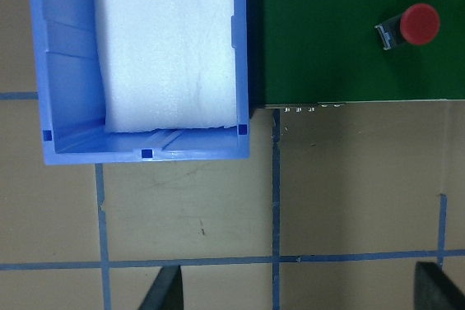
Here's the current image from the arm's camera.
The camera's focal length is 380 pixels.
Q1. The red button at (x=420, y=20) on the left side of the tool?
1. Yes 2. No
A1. 2.

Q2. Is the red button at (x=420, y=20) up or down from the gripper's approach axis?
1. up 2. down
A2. 1.

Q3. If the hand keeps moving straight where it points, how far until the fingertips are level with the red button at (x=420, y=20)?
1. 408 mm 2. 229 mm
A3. 2.

